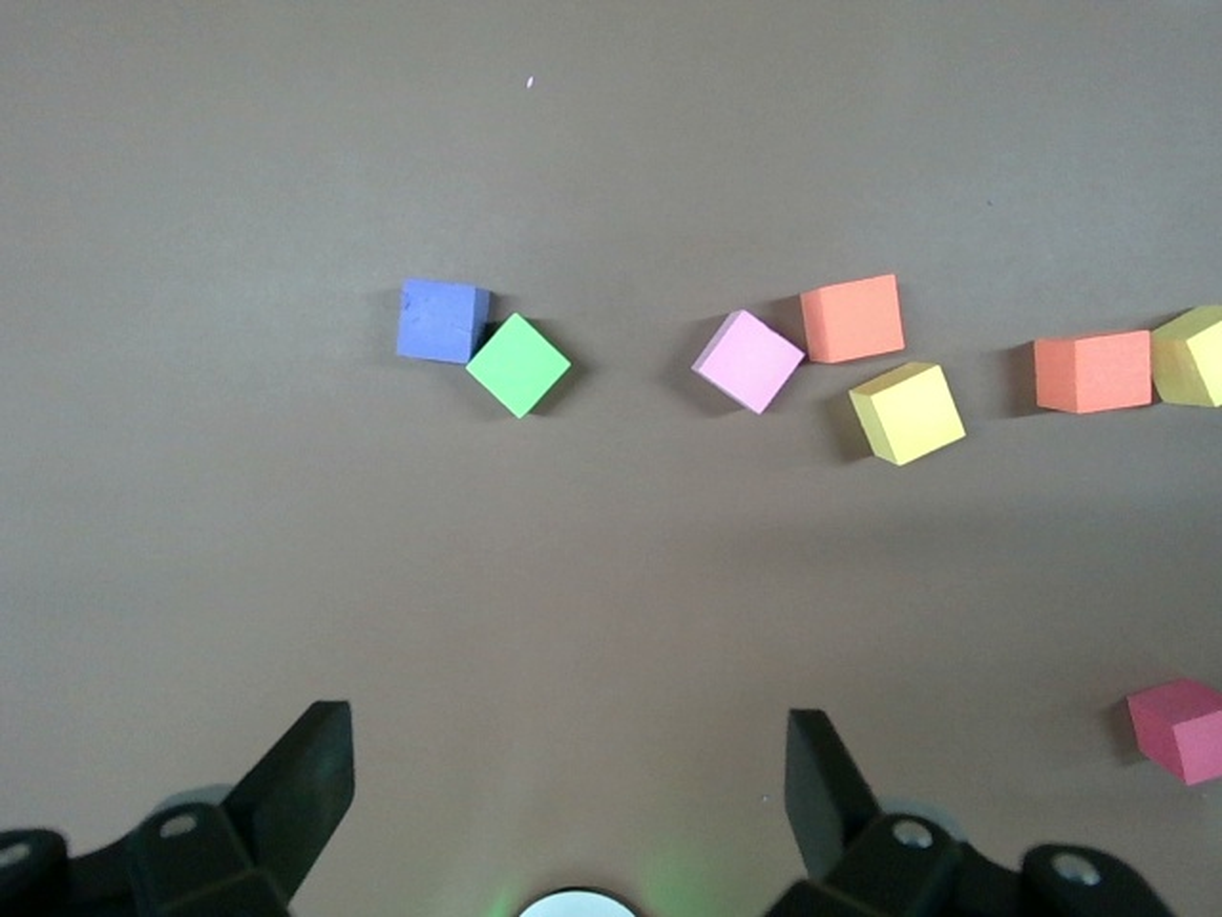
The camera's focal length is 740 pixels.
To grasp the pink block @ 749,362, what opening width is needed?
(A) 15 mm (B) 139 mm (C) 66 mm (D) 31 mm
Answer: C
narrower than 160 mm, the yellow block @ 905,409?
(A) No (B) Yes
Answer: B
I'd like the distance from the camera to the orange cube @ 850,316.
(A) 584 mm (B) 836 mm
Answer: A
